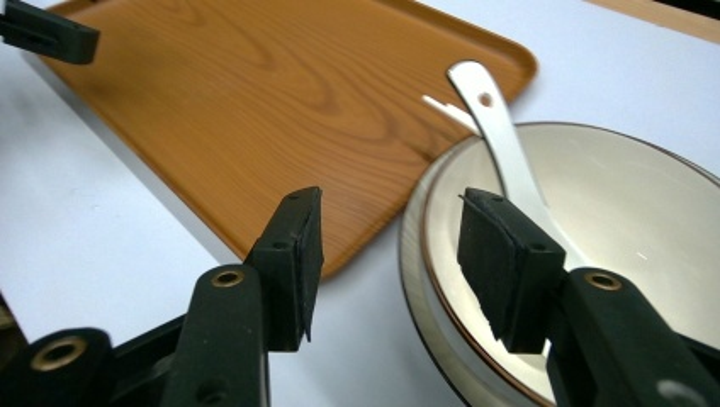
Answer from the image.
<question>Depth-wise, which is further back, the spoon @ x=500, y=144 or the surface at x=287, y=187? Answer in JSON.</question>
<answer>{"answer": "surface at x=287, y=187"}</answer>
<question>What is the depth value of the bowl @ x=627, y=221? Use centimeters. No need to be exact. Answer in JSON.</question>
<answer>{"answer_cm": 16}</answer>
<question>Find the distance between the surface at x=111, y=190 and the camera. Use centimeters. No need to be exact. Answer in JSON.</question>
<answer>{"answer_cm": 23}</answer>
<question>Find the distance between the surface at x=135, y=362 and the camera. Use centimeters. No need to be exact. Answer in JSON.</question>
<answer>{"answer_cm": 6}</answer>
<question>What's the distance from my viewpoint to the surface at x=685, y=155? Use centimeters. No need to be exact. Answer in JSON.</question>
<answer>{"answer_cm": 24}</answer>
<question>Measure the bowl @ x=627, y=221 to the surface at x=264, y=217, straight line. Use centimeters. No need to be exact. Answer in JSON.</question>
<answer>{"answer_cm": 18}</answer>
